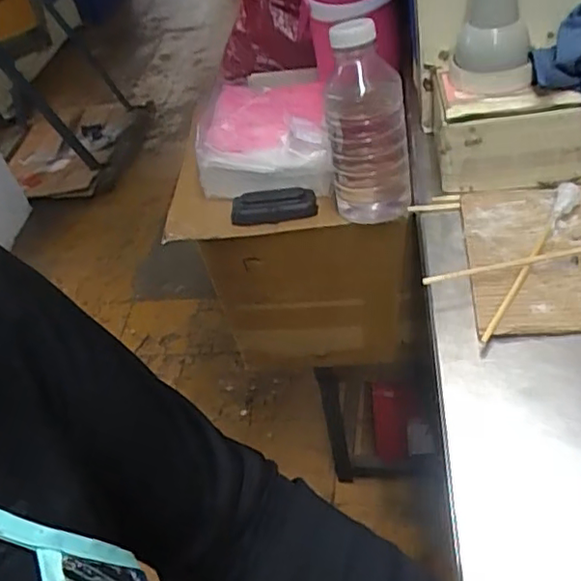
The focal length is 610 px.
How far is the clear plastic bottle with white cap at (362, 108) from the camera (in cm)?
69.9
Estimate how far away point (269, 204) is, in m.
0.761
